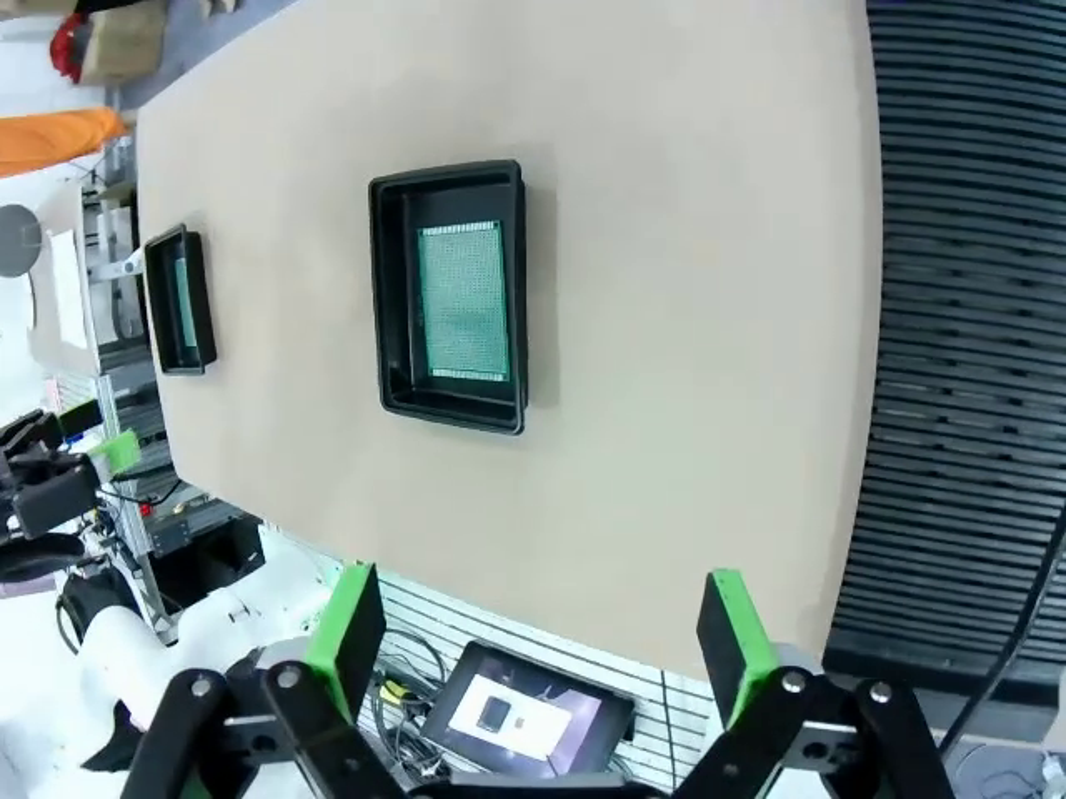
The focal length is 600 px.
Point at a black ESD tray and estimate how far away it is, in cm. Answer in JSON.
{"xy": [445, 223], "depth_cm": 43.8}
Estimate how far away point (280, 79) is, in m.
0.497
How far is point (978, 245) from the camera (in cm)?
24.0
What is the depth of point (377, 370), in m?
0.522
